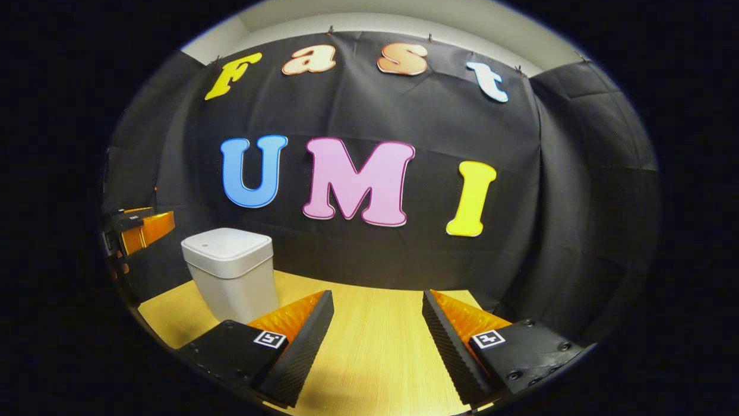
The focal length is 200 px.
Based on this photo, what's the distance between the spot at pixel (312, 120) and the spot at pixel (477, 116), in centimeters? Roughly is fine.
~63 centimeters.
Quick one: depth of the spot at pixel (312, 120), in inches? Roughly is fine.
~23 inches.
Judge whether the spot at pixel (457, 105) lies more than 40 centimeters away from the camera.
Yes.
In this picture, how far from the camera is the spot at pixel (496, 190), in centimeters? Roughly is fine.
~63 centimeters.
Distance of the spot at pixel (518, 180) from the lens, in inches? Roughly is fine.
~24 inches.
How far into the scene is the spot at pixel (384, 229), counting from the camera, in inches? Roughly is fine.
~26 inches.
